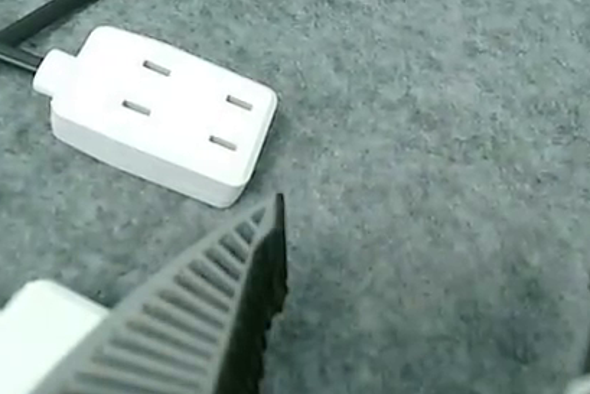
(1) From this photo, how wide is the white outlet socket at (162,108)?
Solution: 3.3 centimeters
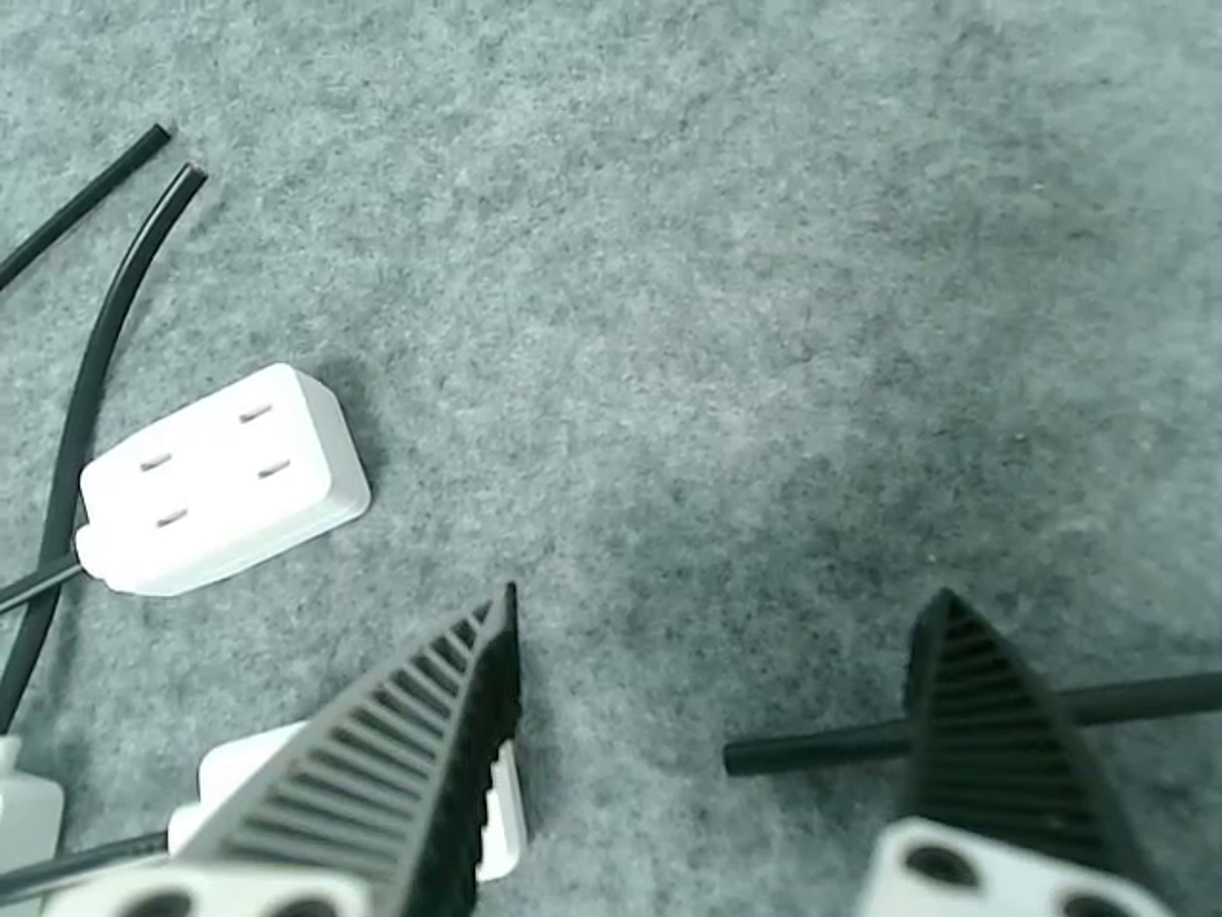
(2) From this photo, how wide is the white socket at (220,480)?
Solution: 3.3 centimeters
